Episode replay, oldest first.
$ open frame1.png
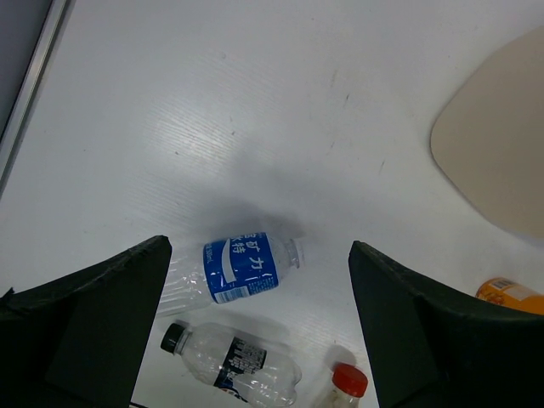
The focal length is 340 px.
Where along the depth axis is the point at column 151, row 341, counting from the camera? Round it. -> 0.39 m
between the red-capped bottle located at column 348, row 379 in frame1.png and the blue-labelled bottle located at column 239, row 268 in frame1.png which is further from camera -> the red-capped bottle
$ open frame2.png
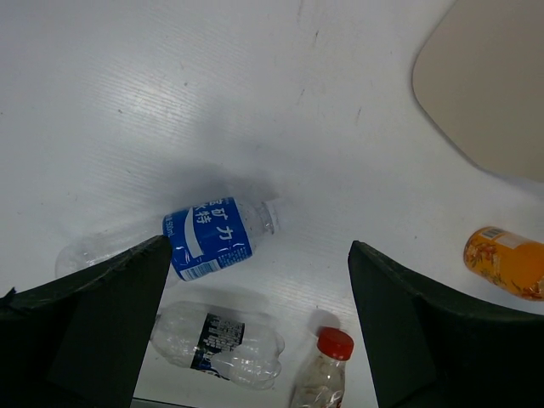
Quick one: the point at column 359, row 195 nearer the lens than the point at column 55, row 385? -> no
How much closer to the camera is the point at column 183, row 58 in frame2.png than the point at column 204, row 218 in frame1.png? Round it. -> 0.08 m
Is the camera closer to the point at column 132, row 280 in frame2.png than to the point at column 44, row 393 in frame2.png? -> no
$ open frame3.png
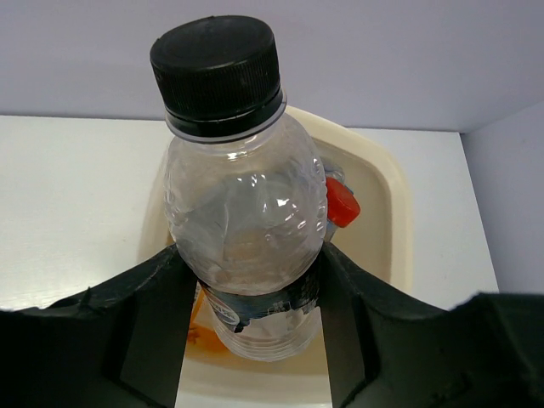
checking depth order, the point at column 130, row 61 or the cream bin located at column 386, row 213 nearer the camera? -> the cream bin located at column 386, row 213
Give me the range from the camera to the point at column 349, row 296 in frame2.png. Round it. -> 0.39 m
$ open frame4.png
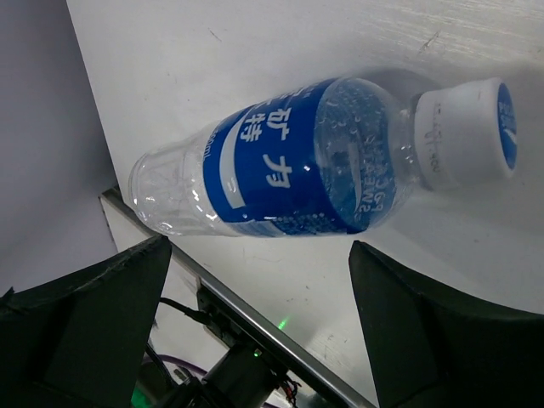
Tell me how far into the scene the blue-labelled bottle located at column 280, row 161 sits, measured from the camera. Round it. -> 0.12 m
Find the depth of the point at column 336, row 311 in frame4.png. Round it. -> 0.25 m
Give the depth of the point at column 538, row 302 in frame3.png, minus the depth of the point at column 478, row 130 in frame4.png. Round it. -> -0.05 m
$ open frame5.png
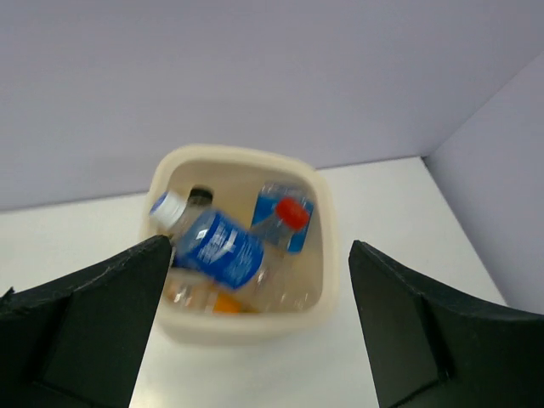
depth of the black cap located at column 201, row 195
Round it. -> 0.43 m
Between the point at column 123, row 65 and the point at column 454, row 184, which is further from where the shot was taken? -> the point at column 454, row 184
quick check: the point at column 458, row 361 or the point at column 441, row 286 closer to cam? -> the point at column 458, row 361
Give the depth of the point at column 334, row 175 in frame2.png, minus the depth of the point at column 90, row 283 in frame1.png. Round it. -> 0.26 m
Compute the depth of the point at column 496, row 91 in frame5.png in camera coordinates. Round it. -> 0.69 m
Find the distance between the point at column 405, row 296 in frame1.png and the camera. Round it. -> 0.09 m
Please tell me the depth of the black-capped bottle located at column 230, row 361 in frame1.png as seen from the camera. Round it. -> 0.35 m
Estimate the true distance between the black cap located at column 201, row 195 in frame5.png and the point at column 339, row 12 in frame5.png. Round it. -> 0.28 m
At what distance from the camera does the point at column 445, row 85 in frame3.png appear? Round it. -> 0.51 m
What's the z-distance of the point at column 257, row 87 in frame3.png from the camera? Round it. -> 0.08 m
